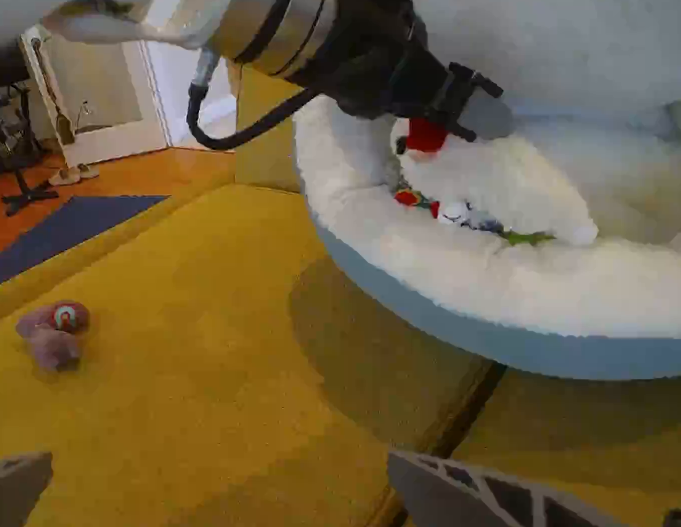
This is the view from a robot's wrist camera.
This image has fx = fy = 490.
**Give me the range from the camera to the point at (129, 147). Answer in centimetres. Roughly is fine. Use a full sentence.**
The point at (129, 147) sits 347 centimetres from the camera.

**Which is closer to the camera if you compare the point at (16, 264) and the point at (535, 90)? Use a full sentence.**
Out of the point at (16, 264) and the point at (535, 90), closest to the camera is the point at (535, 90).

**depth of the point at (457, 76)
Answer in centimetres. Roughly is fine. Use a full sentence.**
From the look of it, the point at (457, 76) is 32 centimetres from the camera.

**At what distance from the camera does the point at (397, 34) appear? Answer in centimetres. Roughly is fine. Use a full sentence.**
The point at (397, 34) has a depth from the camera of 31 centimetres.

**Depth reading at the point at (489, 21)? Answer in centimetres. Roughly is fine. Use a full sentence.**
The point at (489, 21) is at a depth of 41 centimetres.

